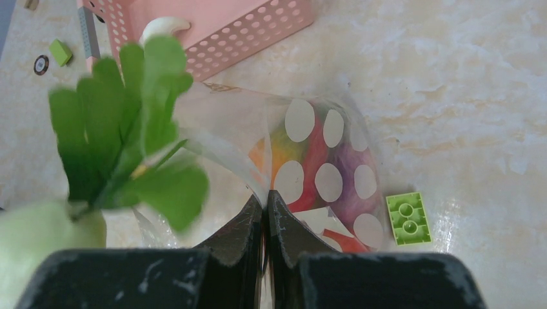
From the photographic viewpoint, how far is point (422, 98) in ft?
0.95

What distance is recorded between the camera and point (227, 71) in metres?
0.38

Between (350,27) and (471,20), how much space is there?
0.397ft

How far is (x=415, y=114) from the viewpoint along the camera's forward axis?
0.954 feet

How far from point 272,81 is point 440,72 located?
187mm

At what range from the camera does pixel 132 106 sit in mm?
106

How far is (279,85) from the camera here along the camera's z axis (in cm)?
35.0

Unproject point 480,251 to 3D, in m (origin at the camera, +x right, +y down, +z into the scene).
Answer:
(0.193, 0.089, 0.258)

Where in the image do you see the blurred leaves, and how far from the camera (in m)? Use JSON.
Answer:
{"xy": [129, 141], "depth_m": 0.105}

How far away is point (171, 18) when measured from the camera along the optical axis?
1.264ft

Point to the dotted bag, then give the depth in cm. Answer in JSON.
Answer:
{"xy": [326, 174], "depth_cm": 16.1}

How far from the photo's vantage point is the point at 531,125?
0.26m

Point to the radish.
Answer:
(46,238)

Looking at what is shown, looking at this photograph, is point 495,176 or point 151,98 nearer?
point 151,98

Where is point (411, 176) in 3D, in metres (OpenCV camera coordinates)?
(0.141, 0.020, 0.286)

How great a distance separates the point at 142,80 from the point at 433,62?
11.56 inches

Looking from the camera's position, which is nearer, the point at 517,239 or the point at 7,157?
the point at 517,239

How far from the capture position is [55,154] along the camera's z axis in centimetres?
48.7

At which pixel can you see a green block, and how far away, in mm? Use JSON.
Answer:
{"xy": [407, 218], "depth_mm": 265}

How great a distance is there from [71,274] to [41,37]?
2.337 ft
